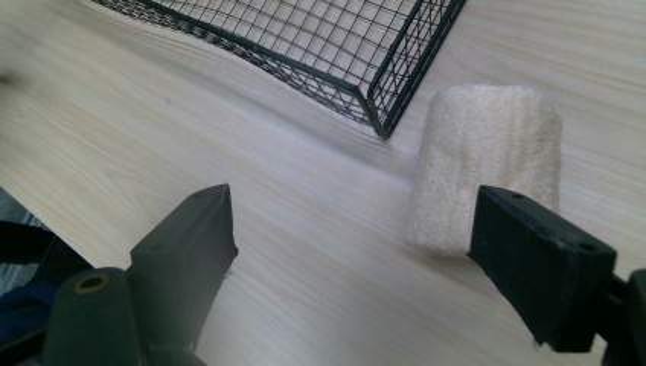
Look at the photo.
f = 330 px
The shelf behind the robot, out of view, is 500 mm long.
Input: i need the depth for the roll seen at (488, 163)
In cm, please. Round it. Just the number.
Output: 14
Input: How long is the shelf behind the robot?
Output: The shelf behind the robot is 500 mm long.
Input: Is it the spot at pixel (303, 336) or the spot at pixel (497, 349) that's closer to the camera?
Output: spot at pixel (497, 349)
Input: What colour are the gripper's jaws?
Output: Black or dark grey
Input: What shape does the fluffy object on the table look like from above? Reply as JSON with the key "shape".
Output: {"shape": "rounded rectangle"}
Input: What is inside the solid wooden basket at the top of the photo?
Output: The basket is wire mesh, not solid wood.
